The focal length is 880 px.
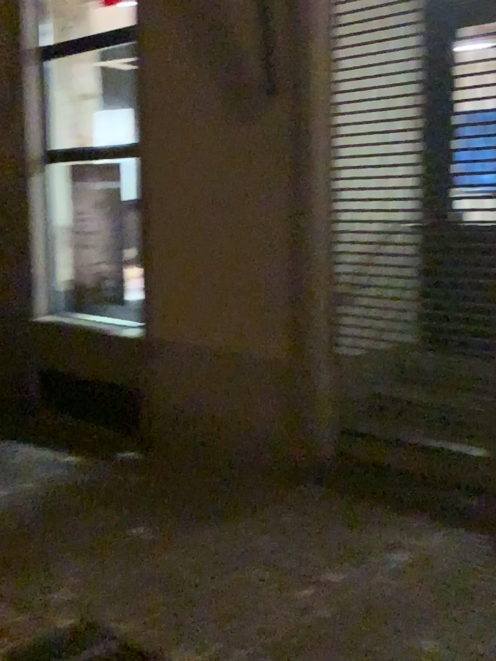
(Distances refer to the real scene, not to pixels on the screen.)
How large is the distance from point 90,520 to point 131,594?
3.28 feet

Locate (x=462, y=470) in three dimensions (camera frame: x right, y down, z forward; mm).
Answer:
(1125, 734, 4666)

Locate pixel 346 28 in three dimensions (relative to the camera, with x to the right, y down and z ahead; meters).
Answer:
(0.54, -1.66, 4.77)

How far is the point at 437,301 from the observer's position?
4668mm

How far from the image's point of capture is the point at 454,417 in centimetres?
472

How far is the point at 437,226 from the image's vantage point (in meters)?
4.57

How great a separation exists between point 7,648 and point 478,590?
1.92 metres

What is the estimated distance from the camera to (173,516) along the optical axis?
4.84 metres

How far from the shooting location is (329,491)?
5.02 meters

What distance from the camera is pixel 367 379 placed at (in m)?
5.00

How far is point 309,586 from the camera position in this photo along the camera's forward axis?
3.88 meters

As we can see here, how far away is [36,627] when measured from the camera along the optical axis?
3700 mm

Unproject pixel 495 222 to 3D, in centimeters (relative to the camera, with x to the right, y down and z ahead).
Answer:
(125, -54, 442)

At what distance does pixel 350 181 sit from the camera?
4.87m
